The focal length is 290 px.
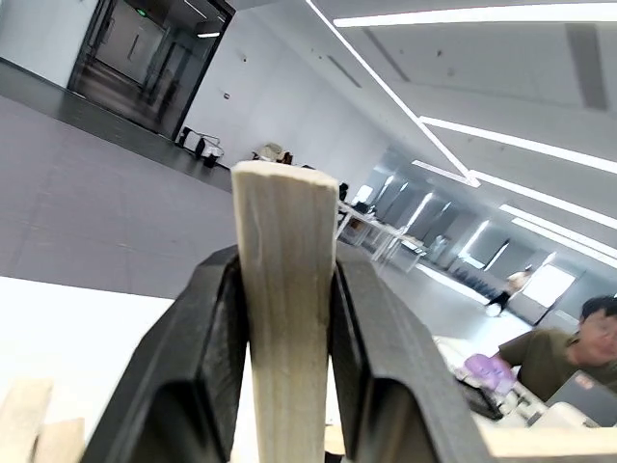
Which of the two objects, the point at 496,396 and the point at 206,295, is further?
the point at 496,396

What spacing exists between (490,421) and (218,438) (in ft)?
2.949

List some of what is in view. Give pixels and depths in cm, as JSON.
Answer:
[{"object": "leg", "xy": [284, 290], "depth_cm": 7.5}]

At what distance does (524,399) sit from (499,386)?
23.2 cm

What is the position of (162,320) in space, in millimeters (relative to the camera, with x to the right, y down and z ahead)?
(-30, 16, 61)

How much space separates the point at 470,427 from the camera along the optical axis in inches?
1.87

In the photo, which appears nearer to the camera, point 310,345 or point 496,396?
point 310,345

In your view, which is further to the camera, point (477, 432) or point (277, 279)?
point (277, 279)

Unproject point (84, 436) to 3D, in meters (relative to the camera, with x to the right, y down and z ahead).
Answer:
(-0.203, 0.178, 0.266)

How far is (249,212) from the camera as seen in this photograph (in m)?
0.069

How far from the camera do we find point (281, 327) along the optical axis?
7.9cm

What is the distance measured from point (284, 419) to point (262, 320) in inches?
1.42

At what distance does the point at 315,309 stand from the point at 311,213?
25 millimetres

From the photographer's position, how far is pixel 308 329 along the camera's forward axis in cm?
7.8

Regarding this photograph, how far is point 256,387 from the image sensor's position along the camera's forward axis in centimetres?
8.8

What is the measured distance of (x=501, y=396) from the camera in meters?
0.816

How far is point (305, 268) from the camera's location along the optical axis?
0.073 meters

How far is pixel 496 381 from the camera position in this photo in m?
0.814
